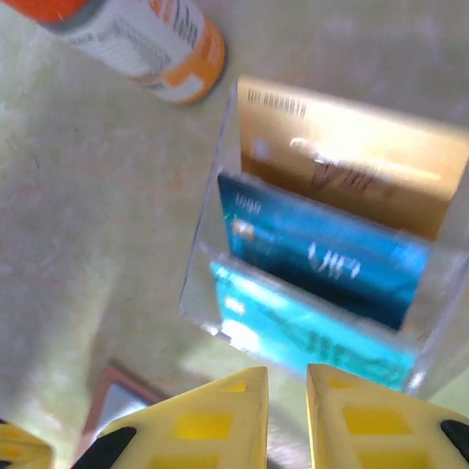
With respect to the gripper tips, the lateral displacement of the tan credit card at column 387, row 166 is 1.4 inches to the right.
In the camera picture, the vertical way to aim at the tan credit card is up.
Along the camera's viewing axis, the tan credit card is 5.0 inches out.
